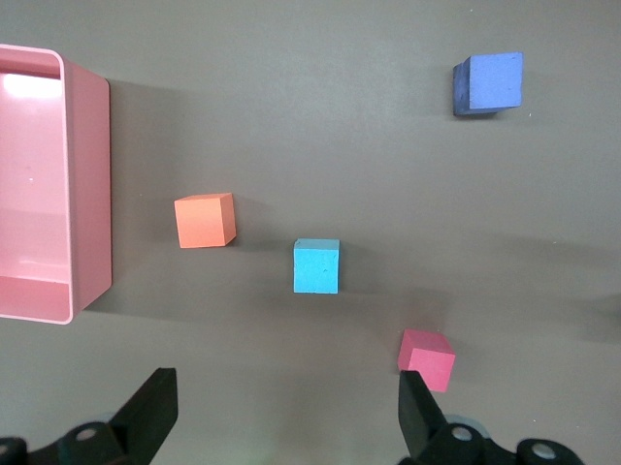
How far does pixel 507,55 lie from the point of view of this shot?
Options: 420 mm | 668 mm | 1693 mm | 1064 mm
420 mm

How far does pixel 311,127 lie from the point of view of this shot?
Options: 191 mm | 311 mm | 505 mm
505 mm

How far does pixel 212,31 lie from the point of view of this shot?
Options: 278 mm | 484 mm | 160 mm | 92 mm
484 mm

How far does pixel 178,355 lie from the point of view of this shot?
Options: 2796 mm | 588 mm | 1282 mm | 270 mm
588 mm

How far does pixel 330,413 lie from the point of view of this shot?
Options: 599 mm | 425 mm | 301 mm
599 mm

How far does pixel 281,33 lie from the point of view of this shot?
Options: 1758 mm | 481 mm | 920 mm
481 mm

